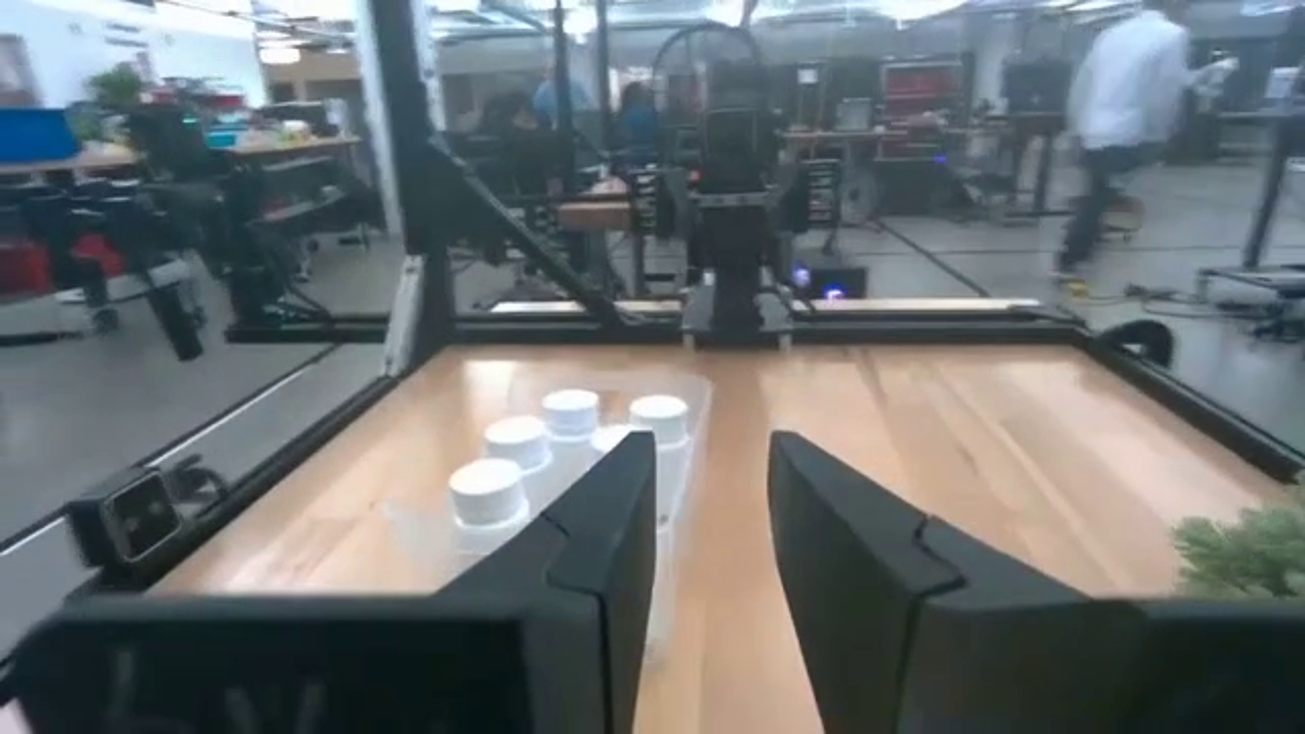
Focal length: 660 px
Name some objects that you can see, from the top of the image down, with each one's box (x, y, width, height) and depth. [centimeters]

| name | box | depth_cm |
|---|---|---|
| clear plastic bin | [385, 367, 327, 292] | 42.3 |
| green artificial plant | [1172, 475, 133, 124] | 22.5 |

